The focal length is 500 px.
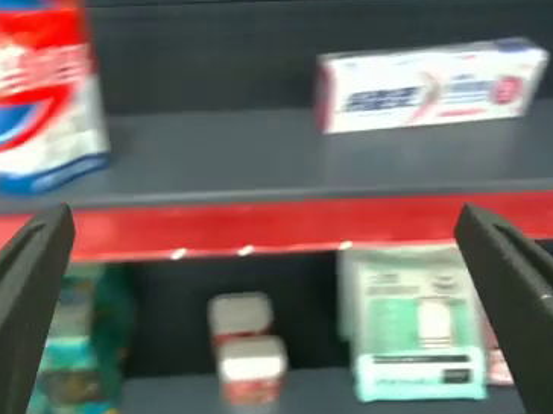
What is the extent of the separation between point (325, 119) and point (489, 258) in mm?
350

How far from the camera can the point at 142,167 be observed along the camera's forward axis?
416mm

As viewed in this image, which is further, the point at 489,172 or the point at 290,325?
the point at 290,325

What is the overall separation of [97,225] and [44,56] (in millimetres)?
127

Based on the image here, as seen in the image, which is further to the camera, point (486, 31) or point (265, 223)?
point (486, 31)

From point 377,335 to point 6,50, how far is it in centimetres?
58.0

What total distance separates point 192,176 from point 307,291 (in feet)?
1.55

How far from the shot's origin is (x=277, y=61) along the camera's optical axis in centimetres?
58.7

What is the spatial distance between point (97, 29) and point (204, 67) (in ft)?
0.47

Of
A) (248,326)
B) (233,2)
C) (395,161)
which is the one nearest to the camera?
(395,161)

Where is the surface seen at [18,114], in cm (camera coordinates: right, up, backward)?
(-18.9, 6.8, -35.1)

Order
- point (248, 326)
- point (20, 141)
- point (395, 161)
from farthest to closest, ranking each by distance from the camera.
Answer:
point (248, 326)
point (395, 161)
point (20, 141)

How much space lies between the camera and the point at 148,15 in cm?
59.1

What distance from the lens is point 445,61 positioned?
0.44m

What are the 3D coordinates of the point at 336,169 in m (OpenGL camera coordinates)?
(0.048, 0.030, -0.414)

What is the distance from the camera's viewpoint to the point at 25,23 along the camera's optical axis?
0.32 metres

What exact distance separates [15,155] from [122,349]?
0.41 metres

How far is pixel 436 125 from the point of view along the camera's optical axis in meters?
0.48

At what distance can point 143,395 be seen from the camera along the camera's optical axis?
26.99 inches

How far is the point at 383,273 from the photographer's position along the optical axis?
0.73 m

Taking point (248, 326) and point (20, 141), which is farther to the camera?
point (248, 326)

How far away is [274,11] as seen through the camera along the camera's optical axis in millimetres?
607

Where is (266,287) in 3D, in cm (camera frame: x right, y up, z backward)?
(-1.8, -13.7, -82.7)
